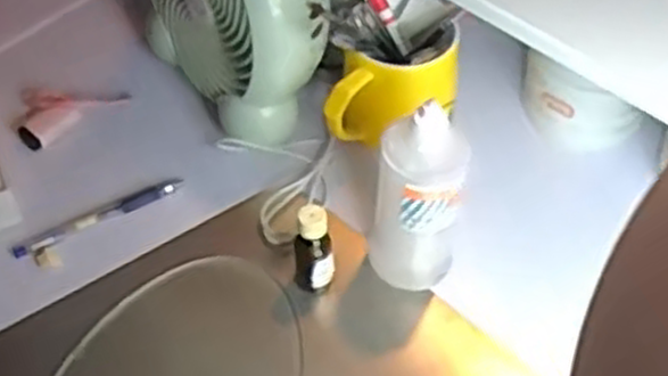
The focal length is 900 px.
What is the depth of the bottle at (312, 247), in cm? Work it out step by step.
Edge pixels: (312, 202), (315, 292)
Real size ~ 6.1 cm
Size in pixels = sqrt((315 - 312)**2 + (292 - 202)**2) = 90 px
Depth = focal length * real size / size in pixels = 900 * 6.1 / 90 = 61.0 cm
